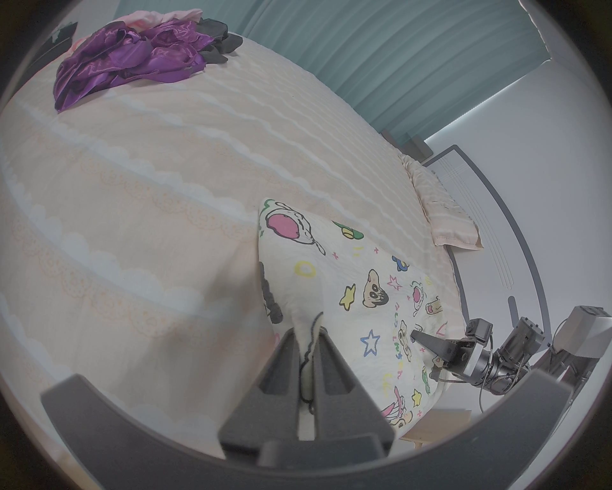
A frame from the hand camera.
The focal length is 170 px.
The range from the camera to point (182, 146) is 116 millimeters.
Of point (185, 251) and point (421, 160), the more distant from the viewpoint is point (421, 160).
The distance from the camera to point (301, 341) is 76 millimeters.
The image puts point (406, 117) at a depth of 1106 millimeters.
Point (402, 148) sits 1316 millimeters from the camera.
